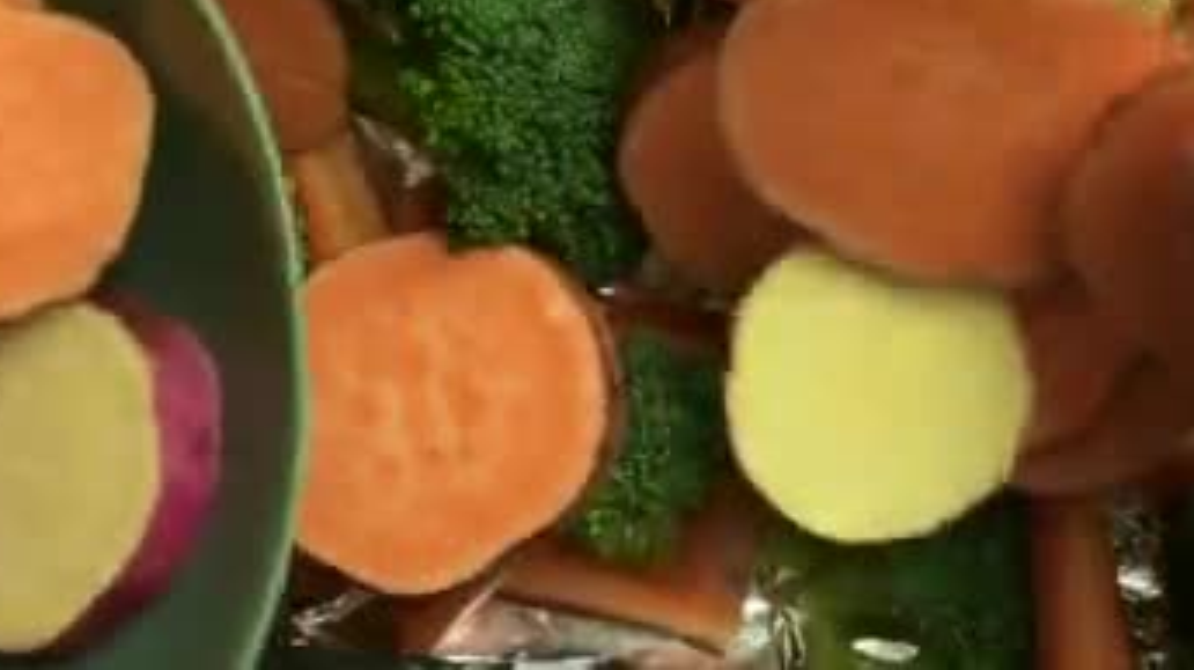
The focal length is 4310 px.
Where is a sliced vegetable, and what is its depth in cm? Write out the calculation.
Pixel: (928, 102)
Edge pixels: (723, 119), (1174, 60)
Span in the image = √((1174 − 723)² + (119 − 60)²) = 455 px
True span ≈ 7.1 cm
Depth = focal length × true span / span in the image = 4310 × 7.1 / 455 = 67.3 cm
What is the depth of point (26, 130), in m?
0.620
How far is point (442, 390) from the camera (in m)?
0.691
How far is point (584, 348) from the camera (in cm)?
68.9
